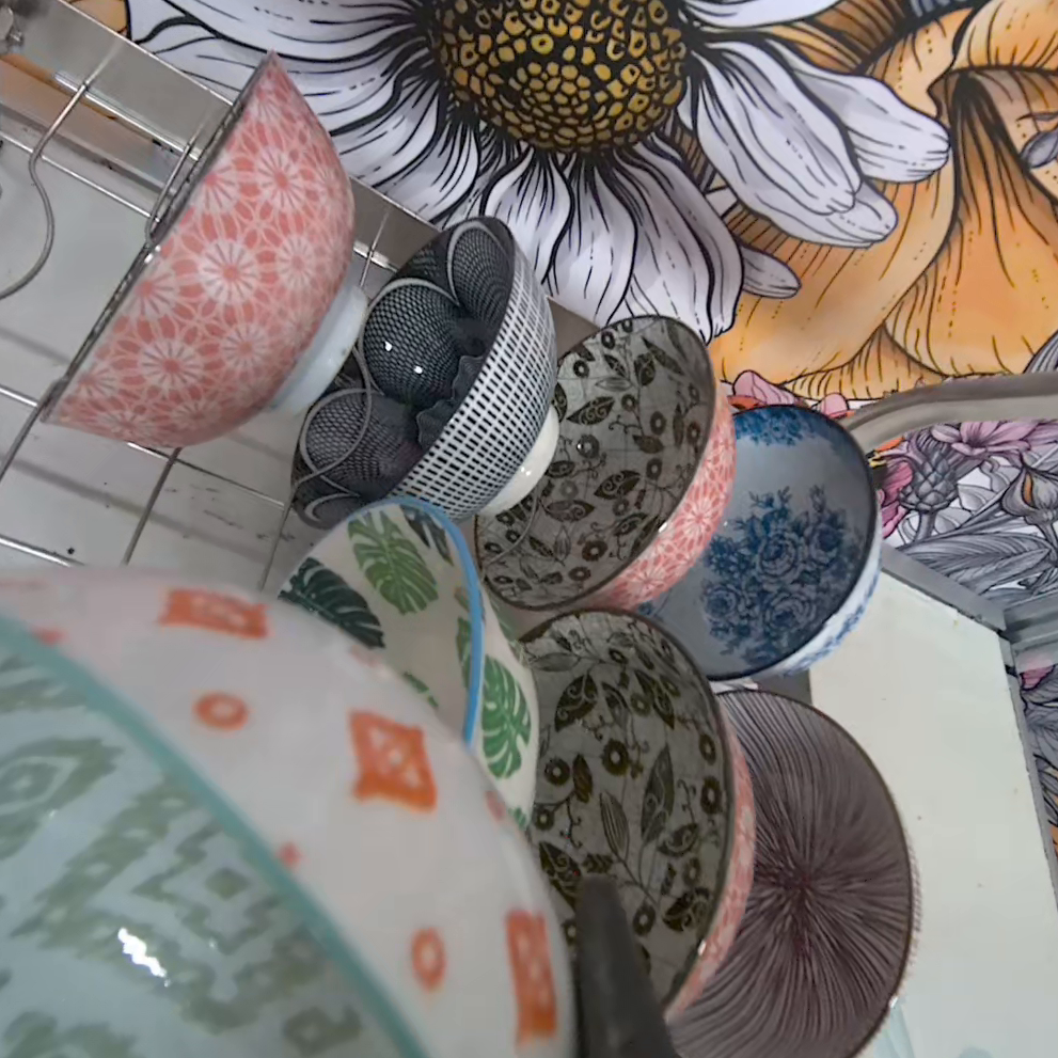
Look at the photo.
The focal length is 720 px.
The blue-white bowl at pixel (x=769, y=600) stays where it is. Does the pink bowl at pixel (x=227, y=294) need to be moved left or right to reach it?
Answer:
Right
Which direction, right or left, gets the floral bowl at pixel (x=384, y=578) over to the blue-white bowl at pixel (x=769, y=600)?
Answer:
Right
Estimate the width of the pink bowl at pixel (x=227, y=294): is it below 20 mm? Answer yes or no.
Answer:
No
compared to the blue-white bowl at pixel (x=769, y=600), is the floral bowl at pixel (x=384, y=578) farther from or closer to the camera?
Answer:
Closer
Is the blue-white bowl at pixel (x=769, y=600) supposed to come closer to the camera or go farther from the camera to get to the pink bowl at pixel (x=227, y=294)?
Answer:
Closer
